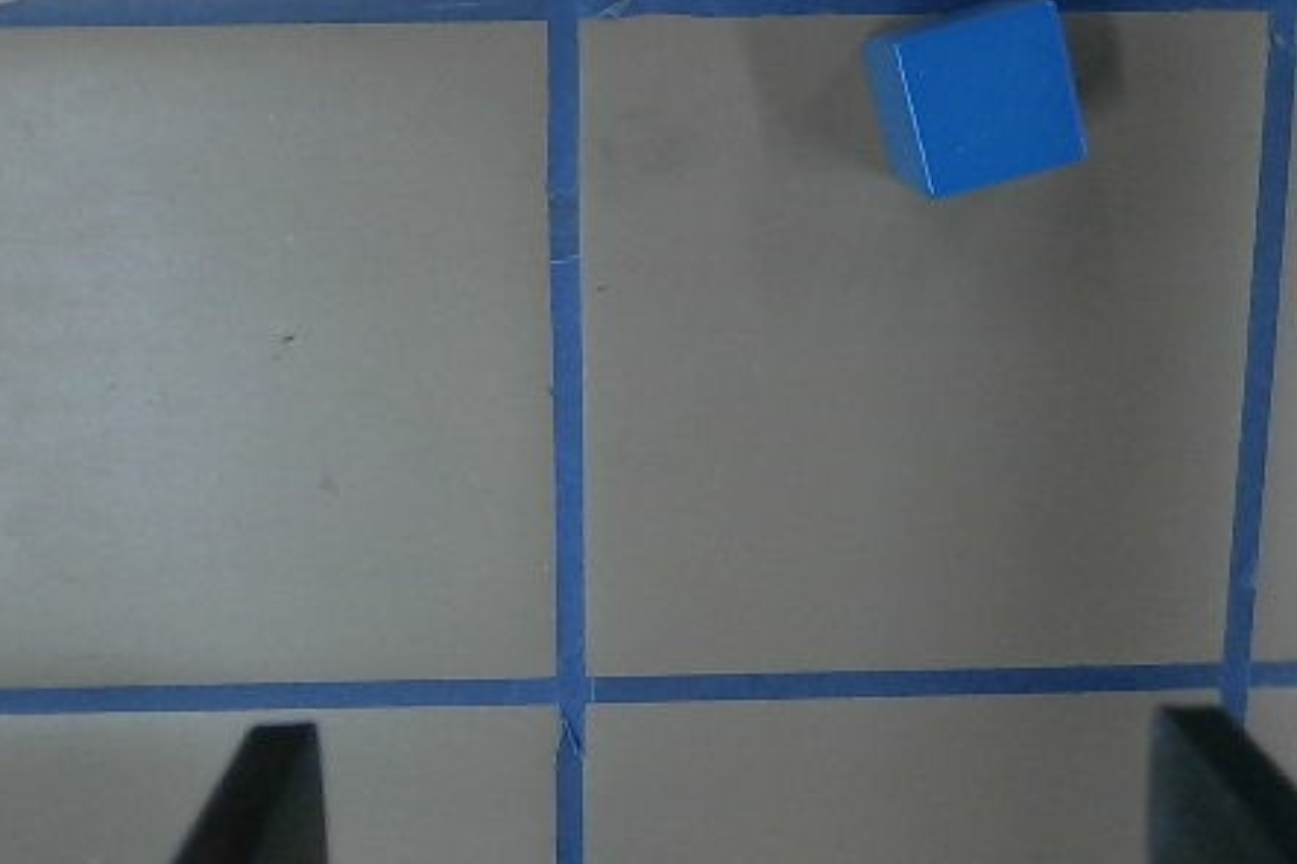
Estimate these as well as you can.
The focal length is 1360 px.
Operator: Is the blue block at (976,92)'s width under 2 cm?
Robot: no
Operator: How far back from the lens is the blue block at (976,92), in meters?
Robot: 0.401 m
